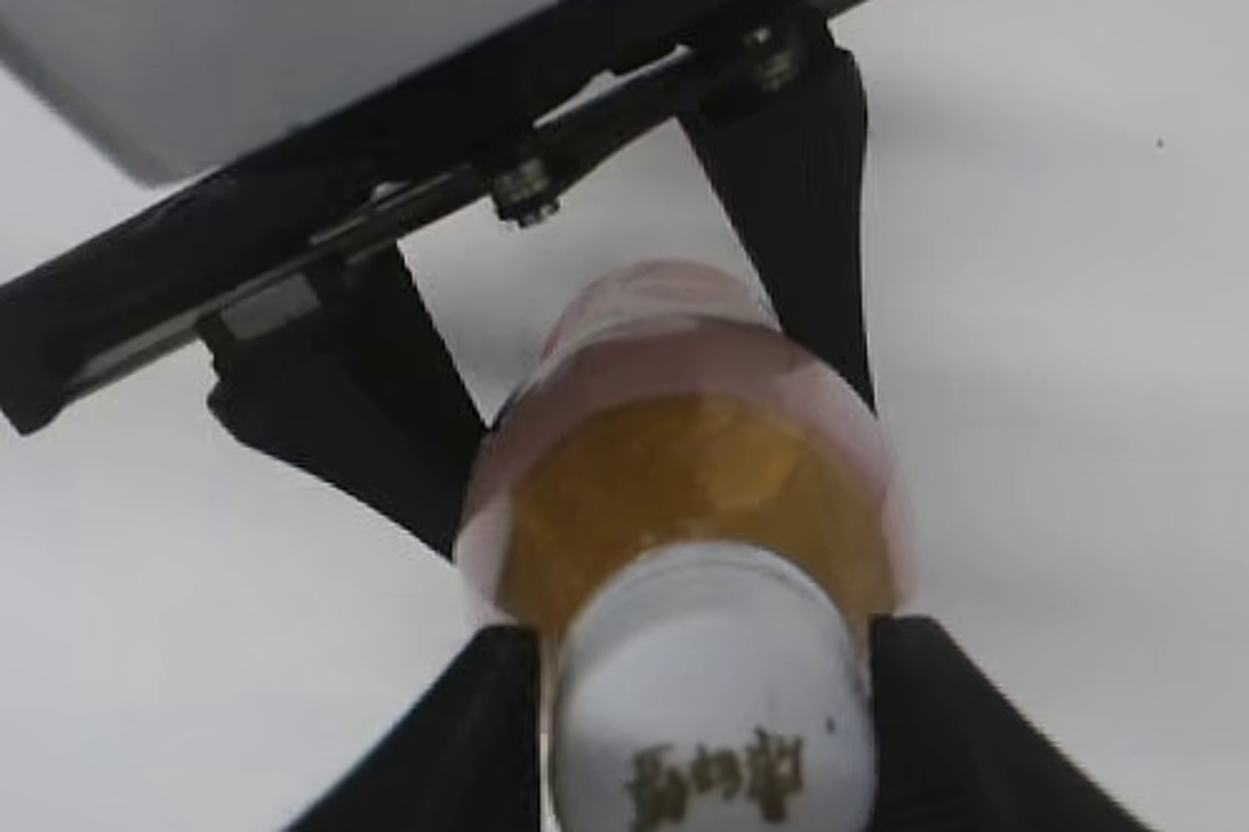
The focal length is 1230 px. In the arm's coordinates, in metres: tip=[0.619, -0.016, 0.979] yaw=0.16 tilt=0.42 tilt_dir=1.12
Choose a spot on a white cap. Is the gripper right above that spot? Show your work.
White cap: at (712, 760)
Spot straight below the gripper: (713, 706)
Error right in the image ≈ -0.004 m
Error up in the image ≈ 0.001 m
Image right, in the arm's axes = (cos(yaw), sin(yaw)) = (cos(0.16), sin(0.16)) = (0.987, 0.159)
Image up, in the arm's axes = (-sin(yaw), cos(yaw)) = (-0.159, 0.987)
Move = error right × image right + error up × image up = -0.004 × (0.987, 0.159) + 0.001 × (-0.159, 0.987) = (-0.004, 0.000) m
Goal = tip + move = (0.619, -0.016) + (-0.004, 0.000) = (0.615, -0.016) m
Length of the move = √((-0.004)² + 0.000²) = 0.004 m
Lined up (within 0.02 m)? 0.004 < 0.02, so yes
